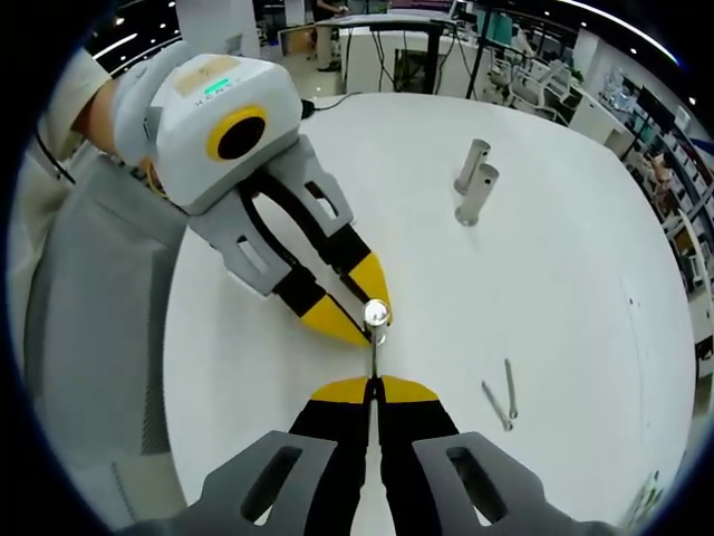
Question: How far from the camera would you say the spot at pixel <494, 266> is?
Answer: About 201mm.

Question: How far from the camera would you say the spot at pixel <211, 430> is?
Answer: About 132mm.

Question: How far from the camera would you say the spot at pixel <387, 123> is?
Answer: About 308mm.

Question: How far from the camera would you say the spot at pixel <510, 379> is?
Answer: About 155mm.

Question: How far from the camera would you say the spot at pixel <425, 371> is?
Answer: About 162mm.

Question: How far from the camera would you say the spot at pixel <484, 93> is?
Answer: About 1650mm.

Question: Does the spot at pixel <192, 254> fall at a range of less than 100mm from the camera? (yes/no)
Answer: No.

